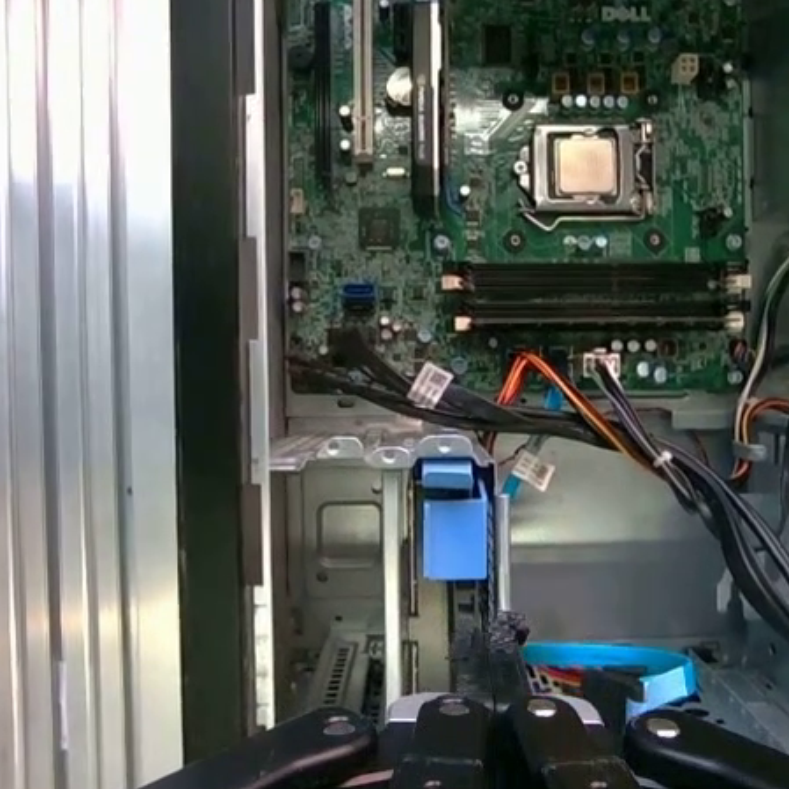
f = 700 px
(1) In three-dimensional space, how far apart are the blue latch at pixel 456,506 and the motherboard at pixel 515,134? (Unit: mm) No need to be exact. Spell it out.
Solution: two hundred twenty-six millimetres
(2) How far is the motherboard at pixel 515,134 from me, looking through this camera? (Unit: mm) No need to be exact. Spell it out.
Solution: three hundred sixty-nine millimetres
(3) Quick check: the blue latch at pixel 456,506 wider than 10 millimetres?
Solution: yes
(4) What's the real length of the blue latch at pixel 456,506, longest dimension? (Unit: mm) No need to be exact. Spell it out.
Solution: forty millimetres
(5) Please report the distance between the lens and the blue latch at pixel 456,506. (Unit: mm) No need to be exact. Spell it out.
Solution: two hundred thirty millimetres
